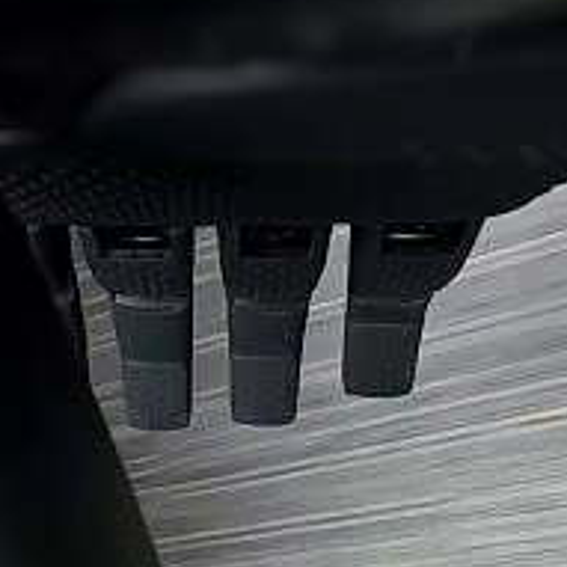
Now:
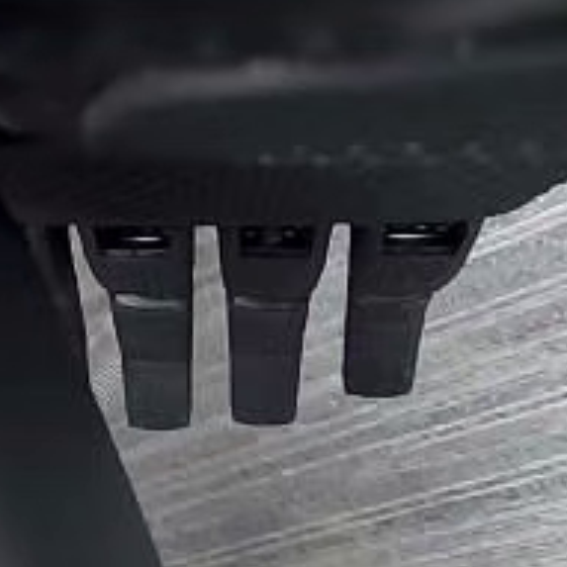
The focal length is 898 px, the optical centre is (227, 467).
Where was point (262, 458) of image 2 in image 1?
hidden
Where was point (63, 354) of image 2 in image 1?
on the gripper
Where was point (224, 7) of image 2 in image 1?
on the gripper
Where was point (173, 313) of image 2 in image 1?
on the gripper
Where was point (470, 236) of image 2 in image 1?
on the gripper
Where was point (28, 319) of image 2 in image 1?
on the gripper
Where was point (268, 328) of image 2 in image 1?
on the gripper
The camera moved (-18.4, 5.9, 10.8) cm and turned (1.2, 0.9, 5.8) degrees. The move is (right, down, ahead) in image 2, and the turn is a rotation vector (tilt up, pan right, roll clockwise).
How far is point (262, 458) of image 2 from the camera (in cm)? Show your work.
Match in image 1: hidden, so can't triangulate
Depth by eye ≈ 70.3 cm
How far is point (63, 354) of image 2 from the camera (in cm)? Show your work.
Match in image 1: it moves with the camera, so can't triangulate
Depth by eye ≈ 6.9 cm
